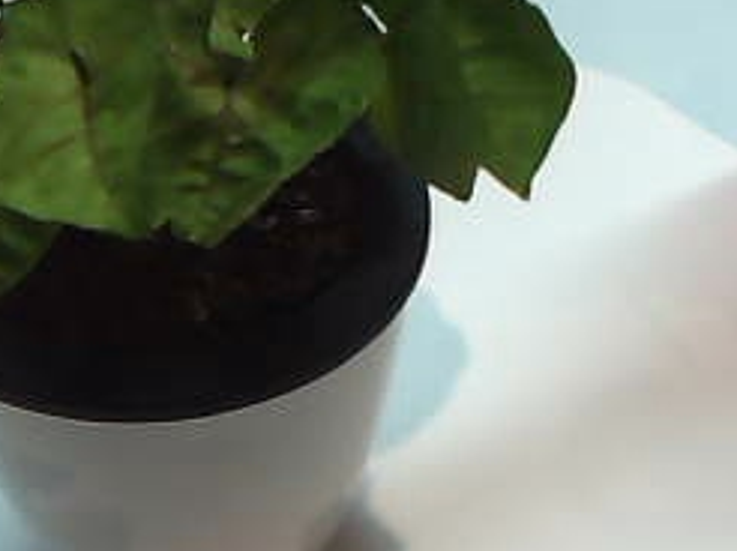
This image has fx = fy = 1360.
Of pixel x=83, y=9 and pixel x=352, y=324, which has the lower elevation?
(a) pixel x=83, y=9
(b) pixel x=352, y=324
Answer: b
